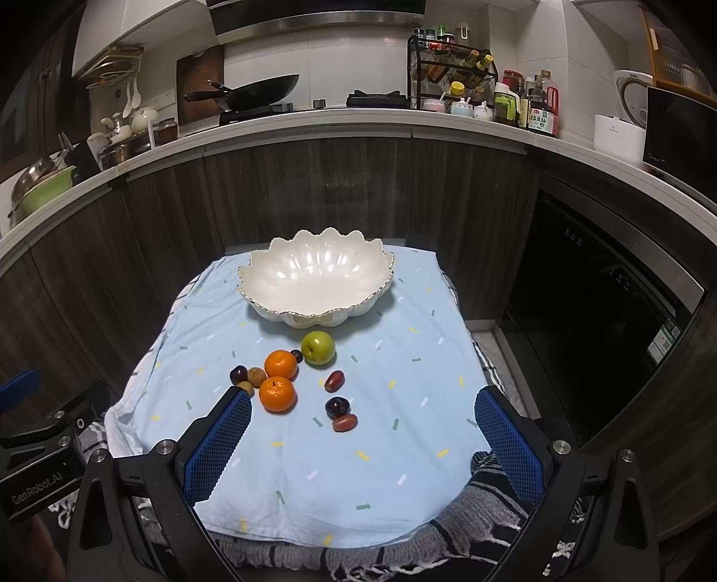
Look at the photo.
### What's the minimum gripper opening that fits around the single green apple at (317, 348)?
The single green apple at (317, 348): about 1.9 in.

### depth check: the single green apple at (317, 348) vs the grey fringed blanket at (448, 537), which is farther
The single green apple is further away.

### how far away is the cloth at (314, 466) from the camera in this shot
Depth: 10.6 in.

